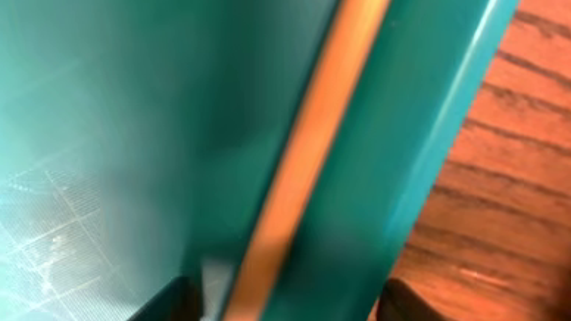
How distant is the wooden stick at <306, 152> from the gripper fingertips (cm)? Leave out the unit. 3.1
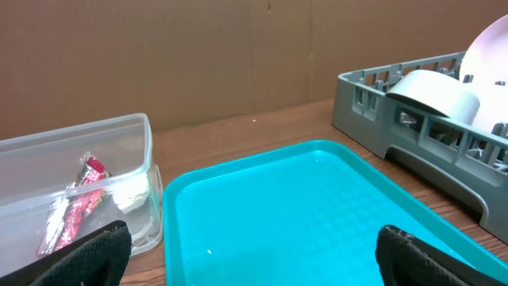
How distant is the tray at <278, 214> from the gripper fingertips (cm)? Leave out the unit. 25.1
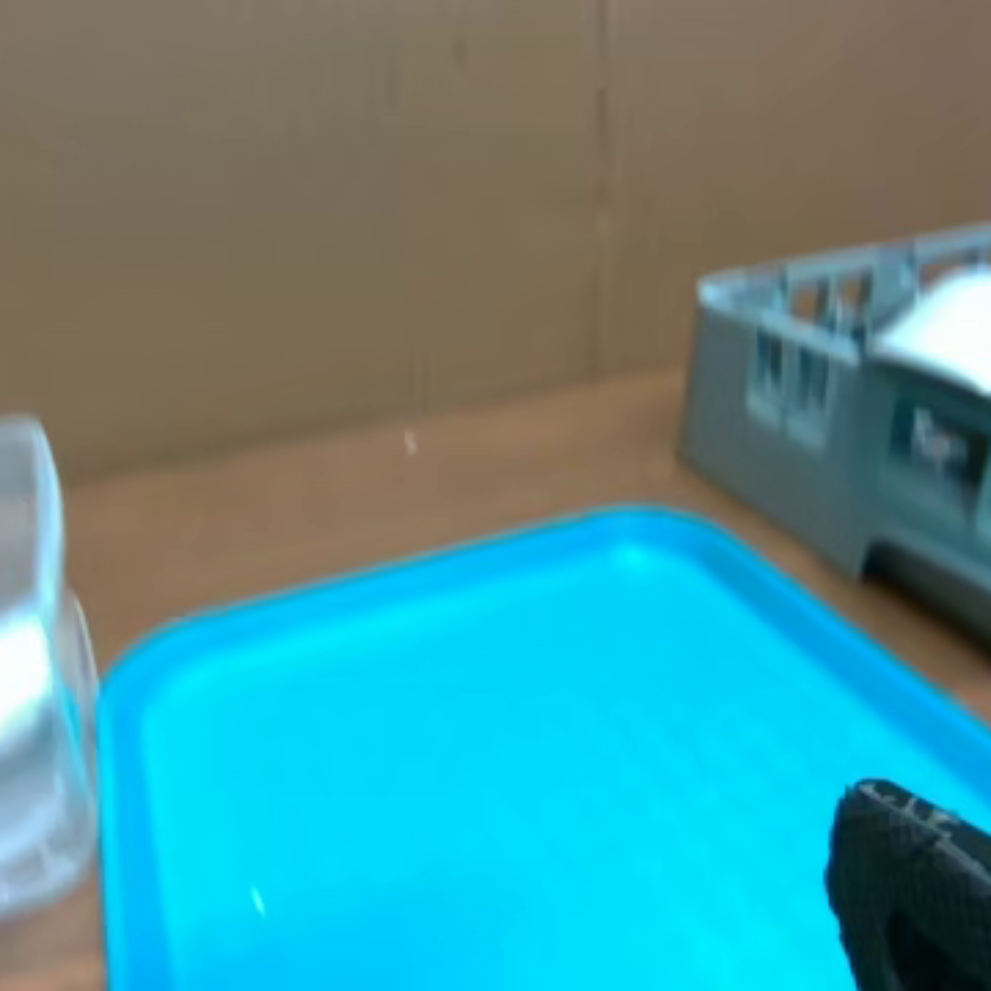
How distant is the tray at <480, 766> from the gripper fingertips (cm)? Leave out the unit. 25.9
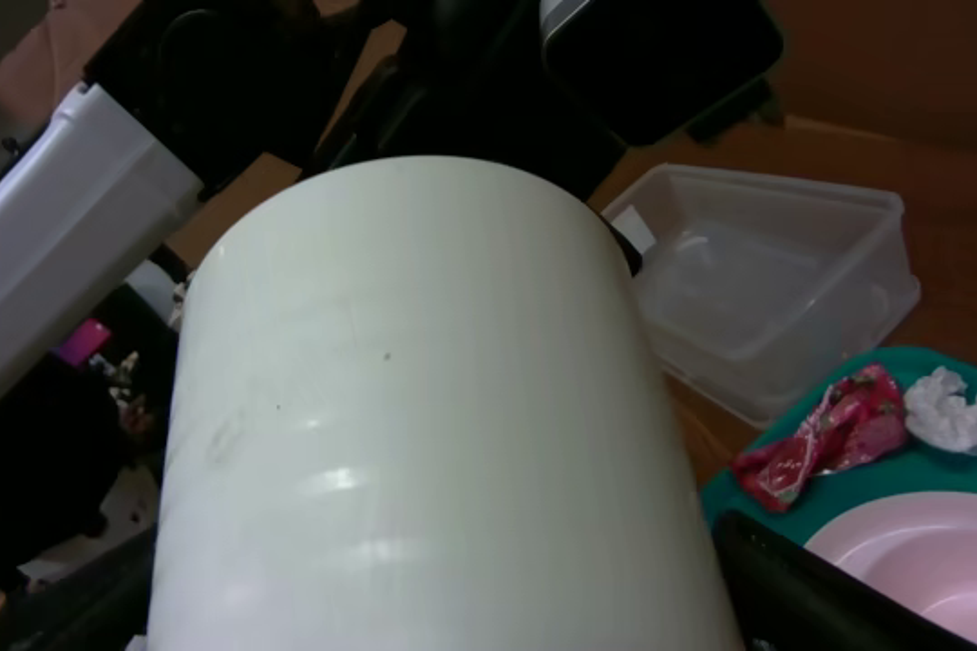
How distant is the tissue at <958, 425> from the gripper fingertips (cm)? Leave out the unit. 42.2
